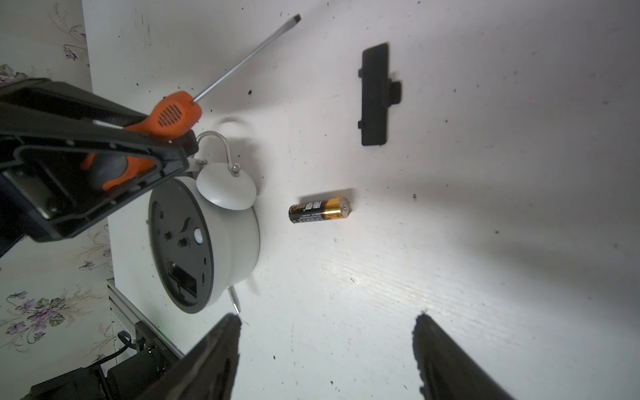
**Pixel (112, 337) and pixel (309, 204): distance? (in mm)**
754mm

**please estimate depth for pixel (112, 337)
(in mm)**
584mm

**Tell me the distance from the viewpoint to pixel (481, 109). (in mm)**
115mm

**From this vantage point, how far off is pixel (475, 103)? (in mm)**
116mm

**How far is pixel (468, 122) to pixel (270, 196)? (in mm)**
157mm

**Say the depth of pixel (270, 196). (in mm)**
206mm

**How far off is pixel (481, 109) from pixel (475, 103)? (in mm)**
4mm

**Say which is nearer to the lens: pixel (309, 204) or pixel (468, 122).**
pixel (468, 122)

